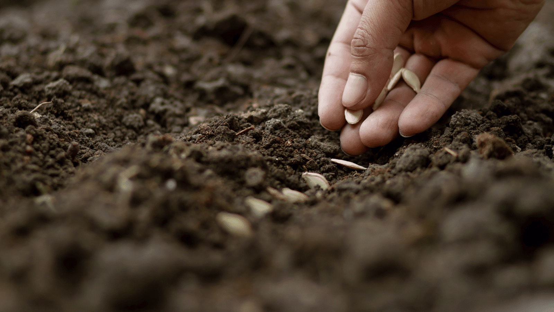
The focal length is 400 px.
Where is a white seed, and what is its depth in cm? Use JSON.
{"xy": [234, 224], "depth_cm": 14.2}
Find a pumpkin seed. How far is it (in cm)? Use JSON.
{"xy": [348, 164], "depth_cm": 20.4}
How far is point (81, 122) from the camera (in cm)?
22.4
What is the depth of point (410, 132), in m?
0.208
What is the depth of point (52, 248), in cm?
11.7
